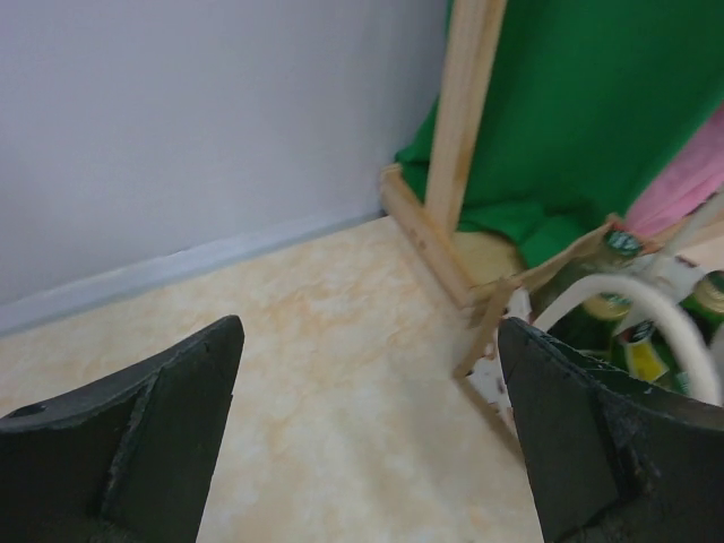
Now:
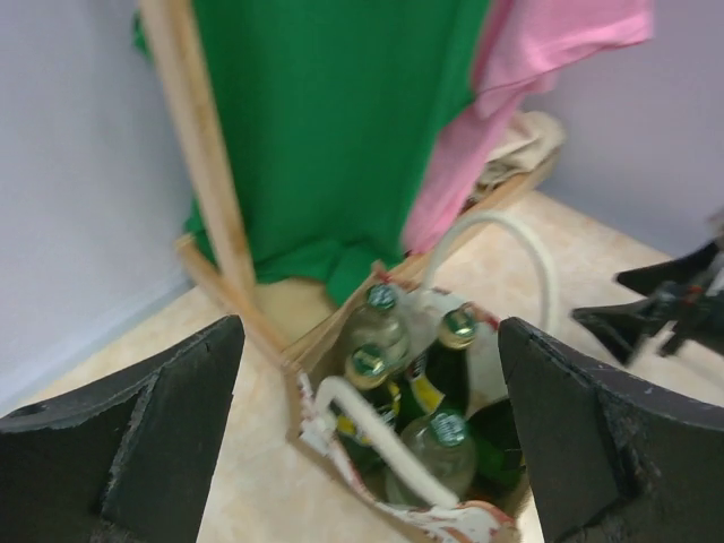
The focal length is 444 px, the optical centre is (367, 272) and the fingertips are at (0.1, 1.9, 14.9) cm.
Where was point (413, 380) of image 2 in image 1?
[629, 345]
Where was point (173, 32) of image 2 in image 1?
out of view
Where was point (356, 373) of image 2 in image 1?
[597, 298]
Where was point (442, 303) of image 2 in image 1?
[683, 276]
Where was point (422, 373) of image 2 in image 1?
[646, 339]
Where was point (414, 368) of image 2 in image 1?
[635, 332]
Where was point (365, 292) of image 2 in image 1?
[604, 234]
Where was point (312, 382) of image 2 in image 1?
[531, 303]
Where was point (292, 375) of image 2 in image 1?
[505, 293]
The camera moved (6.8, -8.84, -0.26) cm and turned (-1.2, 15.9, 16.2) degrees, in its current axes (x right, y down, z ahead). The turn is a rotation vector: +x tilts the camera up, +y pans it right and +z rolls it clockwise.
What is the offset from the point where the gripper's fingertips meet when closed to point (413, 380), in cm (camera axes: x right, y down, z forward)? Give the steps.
Match in image 1: (629, 345)
Lens distortion: small
Corrected for the turn = (629, 345) rotated by (1.2, -15.9, -16.2) degrees = (491, 277)
Disparity in y = 277 - 380 = -103 px
Pixels from centre = 277 - 272 = 5 px
Depth = (focal length × move down - pixels from centre × move ahead) / disparity = (444 × (-8.84) - 5 × (-0.26)) / (-103) = (-3924.96 - (-1.3)) / (-103) = -3923.66 / (-103) = 38.1 cm
Right of the camera = (x - centre x) × depth / focal length = (413 - 367) × 38.1 / 444 = 3.9 cm
Down from the camera = (y - centre y) × depth / focal length = (380 - 272) × 38.1 / 444 = 9.3 cm
From the fingertips = (right, down, depth) - fingertips = (3.9, 9.3, 38.1) - (0.1, 1.9, 14.9) = (3.8, 7.4, 23.2) cm
If I closed now, would that point be between the fingertips? no
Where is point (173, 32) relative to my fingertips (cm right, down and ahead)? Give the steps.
Match in image 1: out of view, so can't triangulate
Depth by eye ≈ 29.0 cm
Right of the camera ≈ -12.9 cm
Down from the camera ≈ -15.9 cm
From the fingertips = (right, down, depth) - fingertips = (-12.9, -15.9, 29.0) - (0.1, 1.9, 14.9) = (-13.0, -17.8, 14.1) cm
If I closed now, would that point be between the fingertips? no
